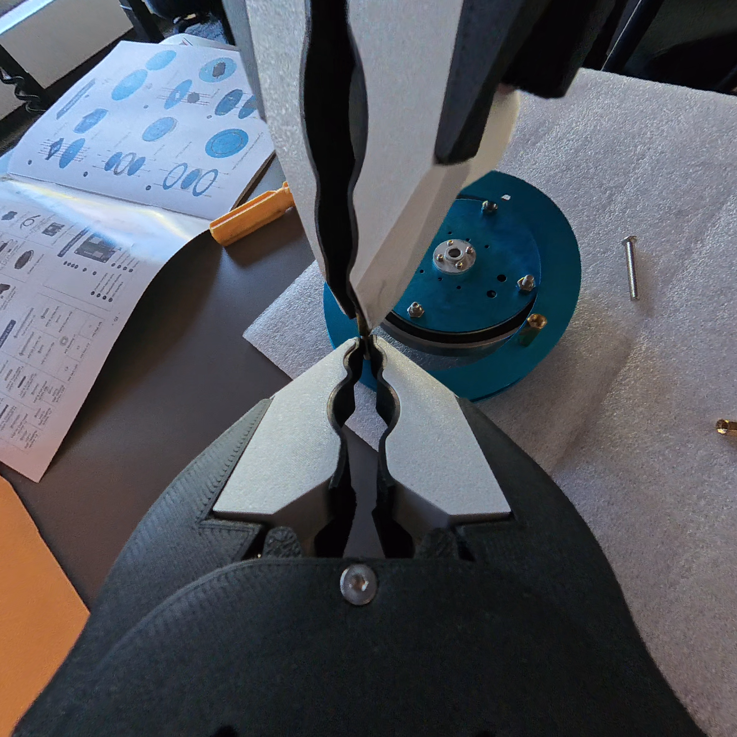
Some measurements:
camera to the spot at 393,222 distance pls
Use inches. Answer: approx. 3.1 in
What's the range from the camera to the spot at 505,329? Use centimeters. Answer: approx. 13.6 cm
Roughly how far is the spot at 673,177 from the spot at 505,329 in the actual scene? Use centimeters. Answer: approx. 15.0 cm
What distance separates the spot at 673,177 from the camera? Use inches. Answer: approx. 6.9 in
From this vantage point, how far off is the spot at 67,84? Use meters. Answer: approx. 2.049 m
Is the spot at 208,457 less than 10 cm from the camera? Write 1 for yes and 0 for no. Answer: 1
